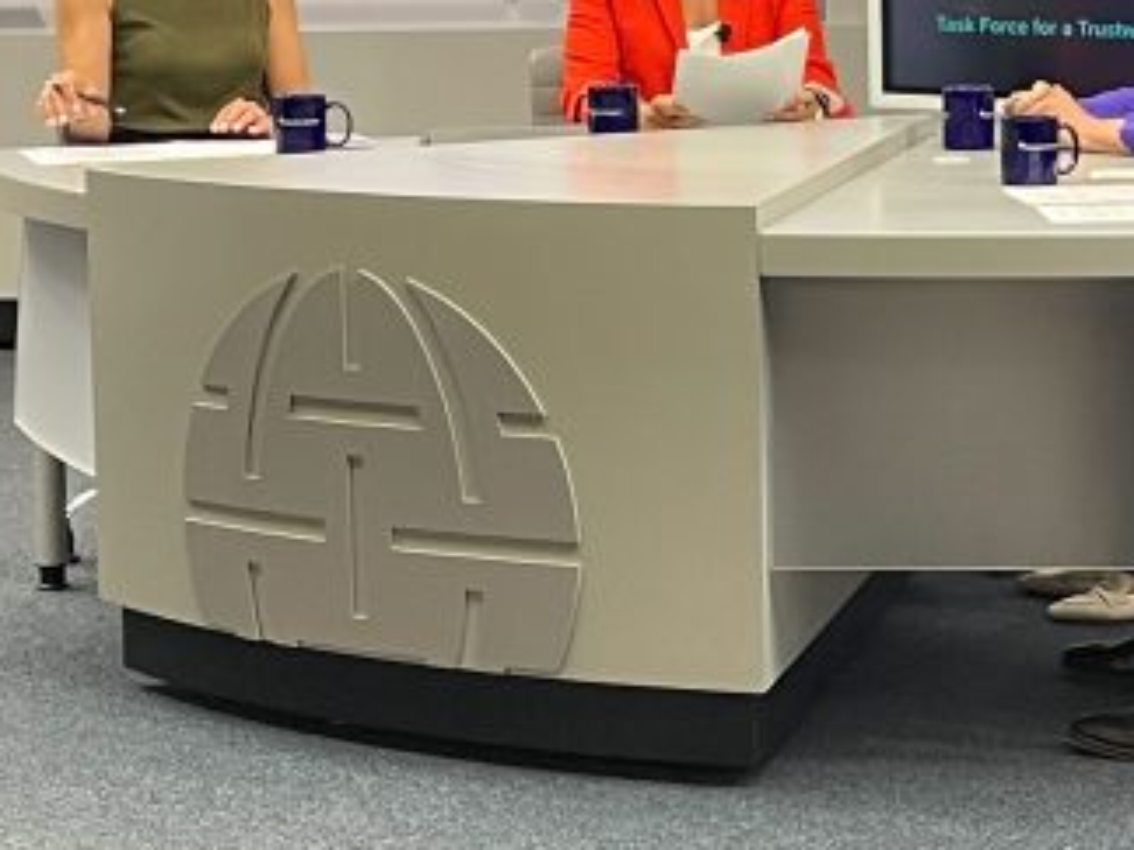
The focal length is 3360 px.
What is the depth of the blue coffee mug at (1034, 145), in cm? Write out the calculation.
Endpoints: (998, 150), (1078, 150)
Physical size ≈ 11.6 cm
Size in the image = 1078 - 998 = 80 px
Depth = focal length · physical size / size in the image = 3360 · 11.6 / 80 = 487.2 cm
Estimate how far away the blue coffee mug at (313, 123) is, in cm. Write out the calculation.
Endpoints: (273, 123), (354, 123)
Physical size ≈ 12.8 cm
Size in the image = 354 - 273 = 81 px
Depth = focal length · physical size / size in the image = 3360 · 12.8 / 81 = 531.0 cm
